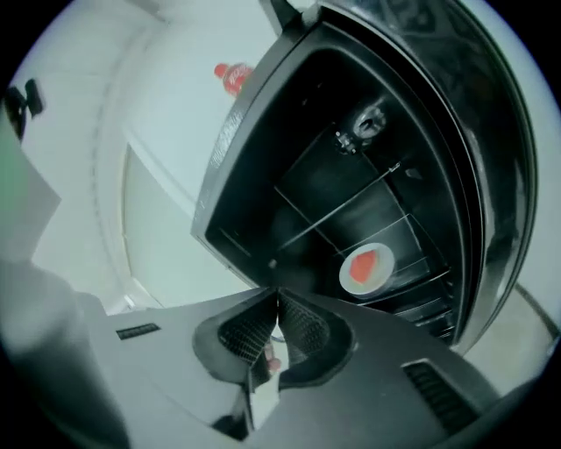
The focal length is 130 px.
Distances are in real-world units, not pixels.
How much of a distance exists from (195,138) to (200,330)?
0.76m

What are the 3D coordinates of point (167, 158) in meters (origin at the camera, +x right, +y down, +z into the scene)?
(-0.666, -0.394, 0.601)

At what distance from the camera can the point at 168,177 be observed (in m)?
0.66

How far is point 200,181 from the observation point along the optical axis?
622 millimetres

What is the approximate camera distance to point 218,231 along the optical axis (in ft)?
0.88

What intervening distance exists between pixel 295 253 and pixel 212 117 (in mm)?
660

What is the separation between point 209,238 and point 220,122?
525 millimetres

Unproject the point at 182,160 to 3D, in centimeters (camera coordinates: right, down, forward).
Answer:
(-53.0, -34.8, 59.0)

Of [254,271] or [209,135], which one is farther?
[209,135]

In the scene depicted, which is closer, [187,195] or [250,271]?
[250,271]

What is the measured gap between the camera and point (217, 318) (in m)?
0.06

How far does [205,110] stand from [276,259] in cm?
69.2

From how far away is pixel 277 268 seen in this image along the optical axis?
321mm

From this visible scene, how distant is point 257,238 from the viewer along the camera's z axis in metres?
0.32

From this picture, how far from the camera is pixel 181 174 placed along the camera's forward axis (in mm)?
628

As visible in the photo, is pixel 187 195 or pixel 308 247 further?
pixel 187 195

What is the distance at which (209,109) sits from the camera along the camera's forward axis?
0.43 metres
